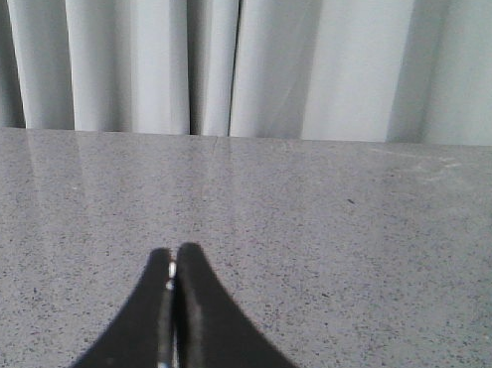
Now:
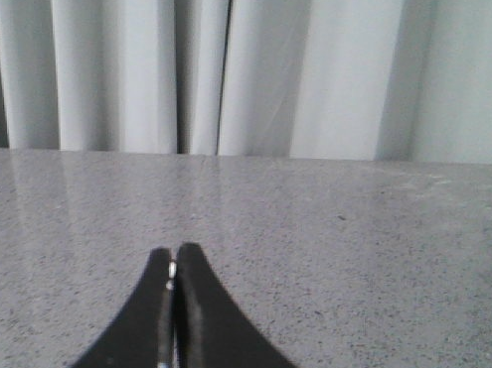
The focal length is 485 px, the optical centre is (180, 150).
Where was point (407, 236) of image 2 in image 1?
[414, 220]
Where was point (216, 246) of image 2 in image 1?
[227, 229]
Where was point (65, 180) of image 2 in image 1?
[80, 161]
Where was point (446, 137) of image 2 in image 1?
[458, 120]
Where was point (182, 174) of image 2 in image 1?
[194, 155]
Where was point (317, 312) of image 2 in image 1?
[324, 295]
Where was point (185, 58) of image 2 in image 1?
[198, 40]
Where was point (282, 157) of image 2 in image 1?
[293, 138]
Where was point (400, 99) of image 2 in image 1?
[412, 82]
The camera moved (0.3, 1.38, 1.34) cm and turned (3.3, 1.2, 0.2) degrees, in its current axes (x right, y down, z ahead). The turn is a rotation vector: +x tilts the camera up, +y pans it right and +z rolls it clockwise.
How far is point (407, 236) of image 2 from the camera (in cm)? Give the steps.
Same point in image 1: (414, 220)
Lens distortion: small
With the camera's turn undone = (414, 220) rotated by (-3.3, -1.2, -0.2) degrees = (404, 247)
Disparity in y = 247 − 236 = 11 px
Pixels from centre = 247 − 150 = 97 px
Depth = (focal length × move down − pixels from centre × move ahead) ÷ disparity = (485 × 1.38 − 97 × 1.34) ÷ 11 = (669.3 − 129.98) ÷ 11 = 539.32 ÷ 11 = 49.0 cm
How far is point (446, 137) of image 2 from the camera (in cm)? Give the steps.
Same point in image 1: (458, 120)
Lens distortion: small
With the camera's turn undone = (458, 120) rotated by (-3.3, -1.2, -0.2) degrees = (444, 147)
Disparity in y = 147 − 137 = 10 px
Pixels from centre = 147 − 150 = -3 px
Depth = (focal length × move down − pixels from centre × move ahead) ÷ disparity = (485 × 1.38 − (-3) × 1.34) ÷ 10 = (669.3 − (-4.02)) ÷ 10 = 673.32 ÷ 10 = 67.3 cm
